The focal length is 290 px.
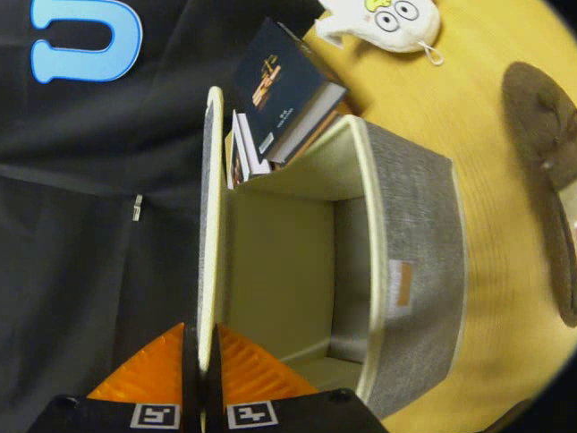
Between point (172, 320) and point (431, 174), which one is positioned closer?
point (431, 174)

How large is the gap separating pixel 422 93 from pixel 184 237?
943 millimetres

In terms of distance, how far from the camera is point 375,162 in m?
0.175

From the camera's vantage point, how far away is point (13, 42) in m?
0.352

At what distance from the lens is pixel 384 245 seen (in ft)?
0.531

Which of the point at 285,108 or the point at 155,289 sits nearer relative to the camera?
the point at 285,108

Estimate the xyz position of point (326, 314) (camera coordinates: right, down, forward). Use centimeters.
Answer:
(5.3, 13.9, 35.0)

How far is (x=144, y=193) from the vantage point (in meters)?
1.008

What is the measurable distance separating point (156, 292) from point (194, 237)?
10.87 inches

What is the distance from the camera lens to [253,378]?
91 millimetres

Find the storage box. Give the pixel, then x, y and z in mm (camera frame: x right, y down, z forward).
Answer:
(418, 274), at (90, 44, 182)

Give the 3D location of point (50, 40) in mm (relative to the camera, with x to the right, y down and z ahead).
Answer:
(-537, -509, 409)

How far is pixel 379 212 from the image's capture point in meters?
0.165

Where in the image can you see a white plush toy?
(378, 6)

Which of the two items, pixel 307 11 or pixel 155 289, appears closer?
pixel 307 11

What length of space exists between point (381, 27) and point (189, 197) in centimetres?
94.5

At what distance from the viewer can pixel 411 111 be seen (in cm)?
33.6

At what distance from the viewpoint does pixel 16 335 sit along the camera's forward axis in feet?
1.813

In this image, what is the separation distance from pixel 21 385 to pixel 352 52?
133.7cm
